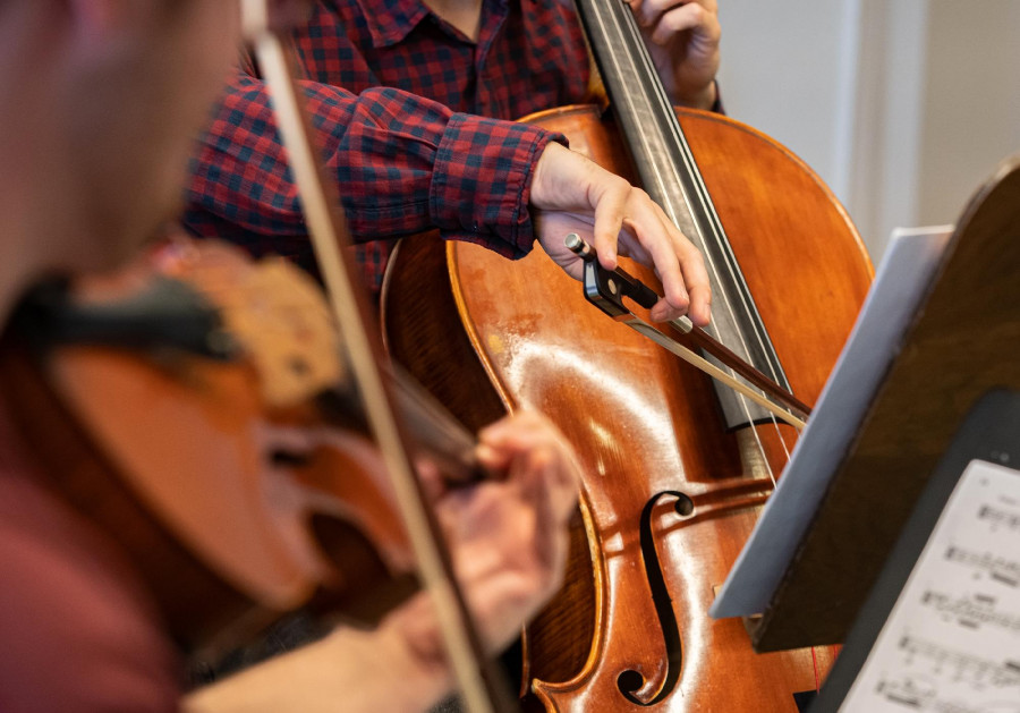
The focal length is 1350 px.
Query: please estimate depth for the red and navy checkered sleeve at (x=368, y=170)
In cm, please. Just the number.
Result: 98.9
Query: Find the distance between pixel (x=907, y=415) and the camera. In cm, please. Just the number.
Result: 72.2
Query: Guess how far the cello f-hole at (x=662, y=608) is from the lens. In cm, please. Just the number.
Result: 90.8
